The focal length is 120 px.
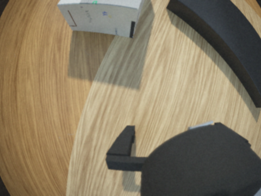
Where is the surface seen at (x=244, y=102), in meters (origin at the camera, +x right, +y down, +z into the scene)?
(0.199, 0.008, 0.139)

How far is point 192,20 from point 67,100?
0.635 ft

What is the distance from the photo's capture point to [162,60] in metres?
0.133

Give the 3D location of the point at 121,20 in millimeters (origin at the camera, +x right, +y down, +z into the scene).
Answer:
(-11, -76, 100)

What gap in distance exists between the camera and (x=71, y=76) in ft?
0.414

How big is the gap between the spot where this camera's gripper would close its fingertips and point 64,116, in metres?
0.127

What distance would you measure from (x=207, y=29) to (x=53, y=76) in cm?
21.3

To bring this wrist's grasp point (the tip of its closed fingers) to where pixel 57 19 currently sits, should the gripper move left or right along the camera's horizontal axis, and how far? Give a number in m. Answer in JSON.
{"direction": "left", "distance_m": 0.161}

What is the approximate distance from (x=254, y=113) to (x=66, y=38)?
13.81 inches

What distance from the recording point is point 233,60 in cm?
12.1

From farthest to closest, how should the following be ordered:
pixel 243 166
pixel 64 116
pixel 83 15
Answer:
pixel 64 116 → pixel 83 15 → pixel 243 166

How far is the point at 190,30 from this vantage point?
0.452ft

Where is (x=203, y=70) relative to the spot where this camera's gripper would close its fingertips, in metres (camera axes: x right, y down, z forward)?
(0.050, -0.070, 0.023)

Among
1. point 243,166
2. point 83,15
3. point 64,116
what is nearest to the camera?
point 243,166

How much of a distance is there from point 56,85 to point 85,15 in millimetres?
85

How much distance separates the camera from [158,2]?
0.138 metres

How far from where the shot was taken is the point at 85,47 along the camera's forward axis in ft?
0.422

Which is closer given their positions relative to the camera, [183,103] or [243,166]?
[243,166]

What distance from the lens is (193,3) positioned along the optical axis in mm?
112

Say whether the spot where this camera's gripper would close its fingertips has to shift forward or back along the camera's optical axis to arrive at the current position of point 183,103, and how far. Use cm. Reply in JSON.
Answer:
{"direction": "forward", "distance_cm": 1.9}

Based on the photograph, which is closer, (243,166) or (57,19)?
(243,166)

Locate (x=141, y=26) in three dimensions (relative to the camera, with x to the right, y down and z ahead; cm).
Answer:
(1.2, -9.2, 13.3)

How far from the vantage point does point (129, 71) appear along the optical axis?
130 mm

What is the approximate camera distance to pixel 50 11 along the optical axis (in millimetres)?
128

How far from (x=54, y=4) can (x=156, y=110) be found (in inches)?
9.34

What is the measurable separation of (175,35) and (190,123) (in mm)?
117
